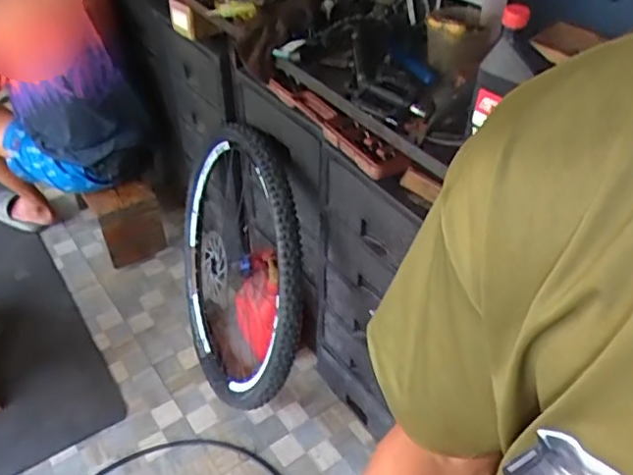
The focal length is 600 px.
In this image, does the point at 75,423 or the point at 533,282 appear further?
the point at 75,423

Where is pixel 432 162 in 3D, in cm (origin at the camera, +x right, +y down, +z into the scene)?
(18.0, -11.7, 94.9)

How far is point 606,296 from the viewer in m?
0.23

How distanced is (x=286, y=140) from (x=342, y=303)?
15.19 inches

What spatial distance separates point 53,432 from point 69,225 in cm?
85.4

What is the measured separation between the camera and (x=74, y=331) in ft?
5.59

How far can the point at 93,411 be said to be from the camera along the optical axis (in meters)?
1.54

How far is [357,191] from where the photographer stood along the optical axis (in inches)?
45.20

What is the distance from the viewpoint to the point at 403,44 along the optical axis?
3.833 feet

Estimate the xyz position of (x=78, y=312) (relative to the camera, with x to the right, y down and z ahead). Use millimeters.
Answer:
(-696, 219, 1745)

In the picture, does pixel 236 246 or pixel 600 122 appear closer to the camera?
pixel 600 122

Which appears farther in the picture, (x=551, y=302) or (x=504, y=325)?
(x=504, y=325)

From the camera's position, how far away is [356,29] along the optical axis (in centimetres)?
104.2

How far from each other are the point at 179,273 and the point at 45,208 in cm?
55.0

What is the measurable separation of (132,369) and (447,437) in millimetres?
1403

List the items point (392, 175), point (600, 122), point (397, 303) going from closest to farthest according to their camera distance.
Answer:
point (600, 122) → point (397, 303) → point (392, 175)

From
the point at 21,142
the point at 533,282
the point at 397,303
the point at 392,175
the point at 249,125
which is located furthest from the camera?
the point at 21,142

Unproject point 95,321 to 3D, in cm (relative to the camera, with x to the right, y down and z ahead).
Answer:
(-64.1, 24.3, 173.6)

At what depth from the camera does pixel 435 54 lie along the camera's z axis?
1.08 m

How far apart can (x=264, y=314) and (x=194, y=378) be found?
0.32 m

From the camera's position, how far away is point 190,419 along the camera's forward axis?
1.53 metres

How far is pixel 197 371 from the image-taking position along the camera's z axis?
5.402 feet

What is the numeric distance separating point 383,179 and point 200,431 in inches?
33.30
